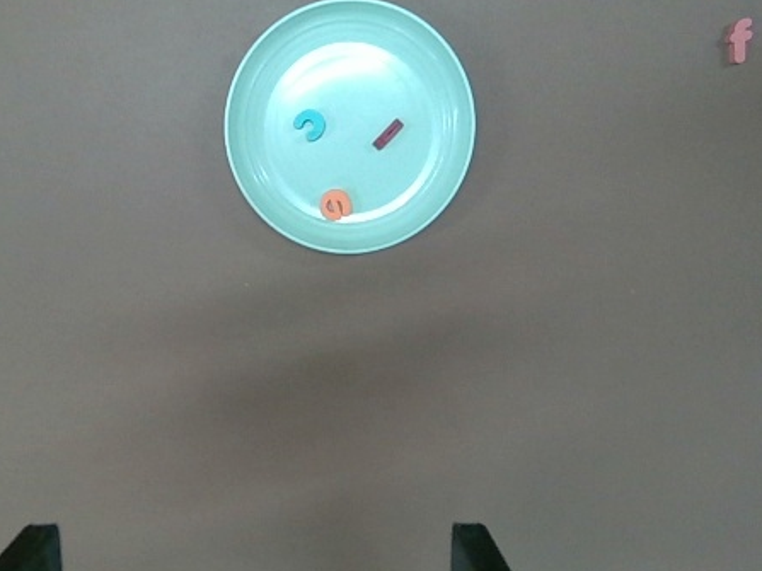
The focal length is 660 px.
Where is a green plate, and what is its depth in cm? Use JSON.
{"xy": [346, 67], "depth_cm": 52.7}
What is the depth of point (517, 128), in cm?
54.3
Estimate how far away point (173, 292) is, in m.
0.577
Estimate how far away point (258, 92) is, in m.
0.527
